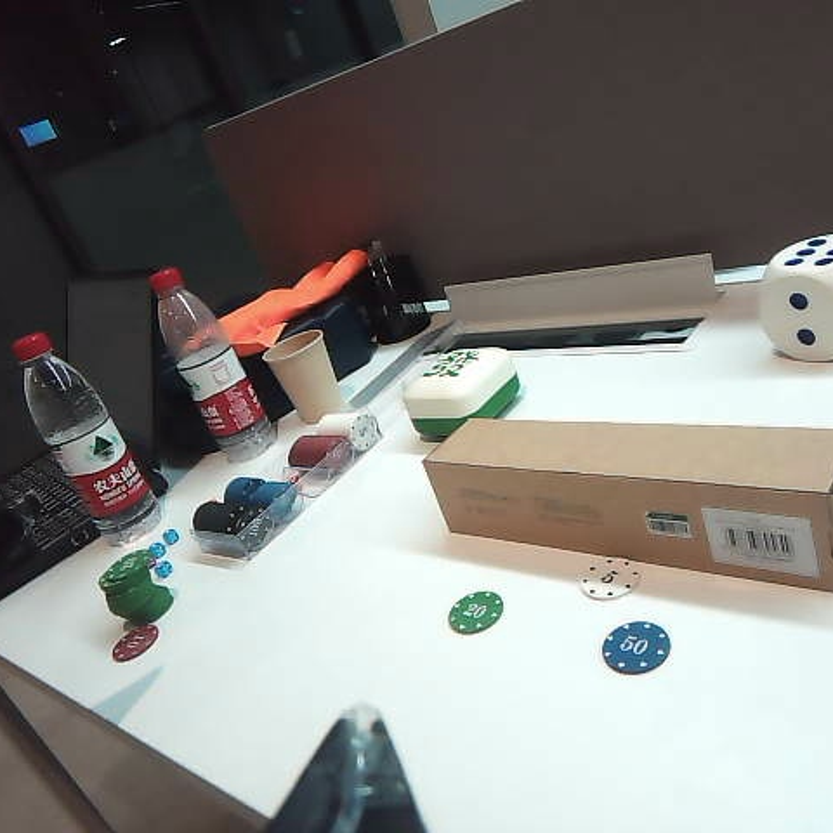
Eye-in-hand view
If a cursor moved straight across the picture from left to right, would it pass the white chip at (609,577) before the green chip at (476,611)?
[A] yes
[B] no

B

Which way, leftward or rightward in the camera's view, must the green chip at (476,611) be slid to knock into the white chip at (609,577)?
[A] rightward
[B] leftward

A

